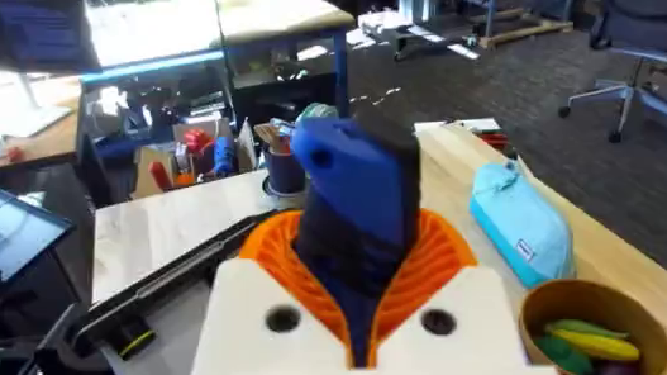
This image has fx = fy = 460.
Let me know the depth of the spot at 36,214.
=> Roughly 2.6ft from the viewpoint.
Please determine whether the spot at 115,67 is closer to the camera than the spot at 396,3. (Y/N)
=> Y
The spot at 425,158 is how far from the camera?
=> Looks like 3.0ft.
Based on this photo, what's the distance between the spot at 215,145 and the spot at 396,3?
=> I'd say 13.3ft.
